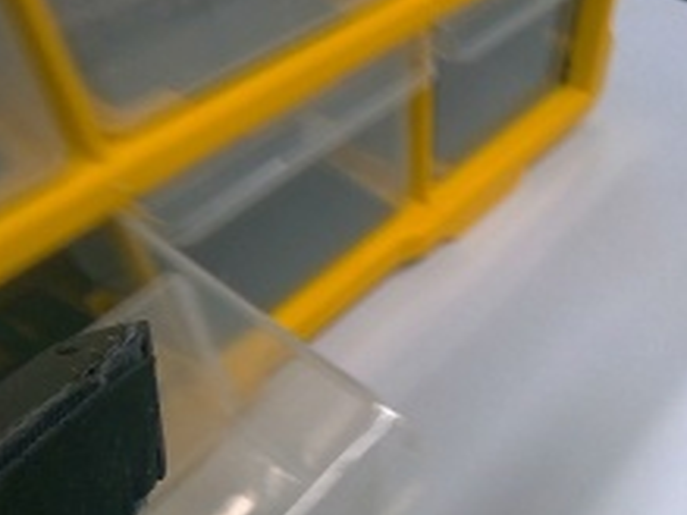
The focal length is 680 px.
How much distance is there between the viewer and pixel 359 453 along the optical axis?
133 millimetres

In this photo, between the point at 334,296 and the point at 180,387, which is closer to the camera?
the point at 180,387

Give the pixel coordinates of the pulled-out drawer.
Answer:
[271, 456]

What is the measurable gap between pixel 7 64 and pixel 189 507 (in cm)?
15.3

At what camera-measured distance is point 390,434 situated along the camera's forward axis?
0.445ft

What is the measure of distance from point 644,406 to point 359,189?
139mm

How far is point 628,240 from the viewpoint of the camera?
0.307 meters

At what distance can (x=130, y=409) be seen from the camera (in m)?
0.081

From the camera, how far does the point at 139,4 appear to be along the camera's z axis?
169 millimetres

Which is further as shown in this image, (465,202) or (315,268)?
(465,202)

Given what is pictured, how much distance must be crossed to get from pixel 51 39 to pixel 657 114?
32.3cm

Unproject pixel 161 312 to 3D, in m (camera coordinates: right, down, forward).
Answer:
(-0.045, 0.014, 0.177)

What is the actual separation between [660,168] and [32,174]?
11.53 inches

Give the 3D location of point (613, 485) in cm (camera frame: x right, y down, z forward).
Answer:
(9.6, 8.1, 22.7)

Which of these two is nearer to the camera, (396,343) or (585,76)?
(396,343)

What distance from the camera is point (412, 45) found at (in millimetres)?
234

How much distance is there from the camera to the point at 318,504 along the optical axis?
0.127 meters

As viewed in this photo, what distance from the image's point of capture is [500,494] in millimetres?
230
